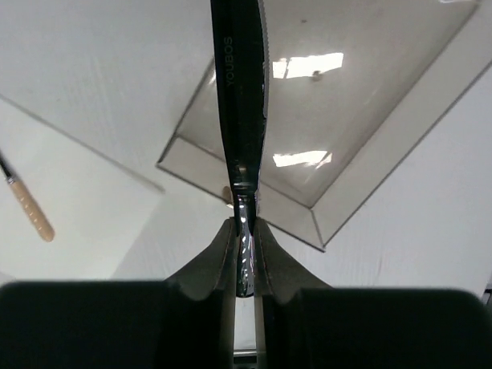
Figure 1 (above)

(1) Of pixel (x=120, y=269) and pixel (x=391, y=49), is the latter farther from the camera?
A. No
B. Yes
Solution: A.
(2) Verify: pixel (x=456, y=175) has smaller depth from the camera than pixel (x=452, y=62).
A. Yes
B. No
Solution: B.
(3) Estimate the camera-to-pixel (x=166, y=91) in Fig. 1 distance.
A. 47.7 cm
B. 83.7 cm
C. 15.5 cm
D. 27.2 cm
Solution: D.
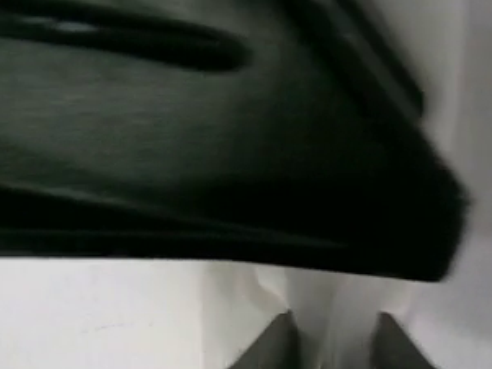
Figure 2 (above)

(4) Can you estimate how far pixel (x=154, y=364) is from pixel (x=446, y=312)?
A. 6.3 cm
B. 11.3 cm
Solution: B.
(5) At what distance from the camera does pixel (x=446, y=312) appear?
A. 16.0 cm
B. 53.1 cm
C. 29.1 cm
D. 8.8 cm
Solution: A.
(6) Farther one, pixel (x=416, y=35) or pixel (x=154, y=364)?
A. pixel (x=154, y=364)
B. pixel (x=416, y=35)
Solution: A.
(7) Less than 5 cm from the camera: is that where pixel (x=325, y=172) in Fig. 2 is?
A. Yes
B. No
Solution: B.
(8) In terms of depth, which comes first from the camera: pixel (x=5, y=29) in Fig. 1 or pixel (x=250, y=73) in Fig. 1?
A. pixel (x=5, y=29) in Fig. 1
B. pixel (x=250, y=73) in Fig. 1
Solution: B.
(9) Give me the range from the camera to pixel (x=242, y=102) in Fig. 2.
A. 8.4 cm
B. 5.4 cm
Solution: A.
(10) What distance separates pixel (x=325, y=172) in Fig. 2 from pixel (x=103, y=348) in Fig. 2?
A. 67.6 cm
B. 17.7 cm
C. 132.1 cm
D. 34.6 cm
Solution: B.
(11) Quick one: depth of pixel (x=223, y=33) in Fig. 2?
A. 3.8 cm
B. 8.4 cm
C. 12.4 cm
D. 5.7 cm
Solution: B.
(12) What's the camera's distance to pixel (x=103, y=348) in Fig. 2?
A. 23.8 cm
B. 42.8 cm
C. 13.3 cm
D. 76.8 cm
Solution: A.
